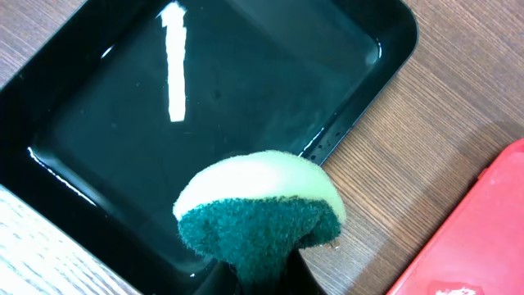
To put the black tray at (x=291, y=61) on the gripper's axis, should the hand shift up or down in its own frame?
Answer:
Up
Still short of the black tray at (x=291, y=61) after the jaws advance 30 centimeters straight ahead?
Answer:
No
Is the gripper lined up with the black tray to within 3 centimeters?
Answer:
No
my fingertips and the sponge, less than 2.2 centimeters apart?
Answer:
No
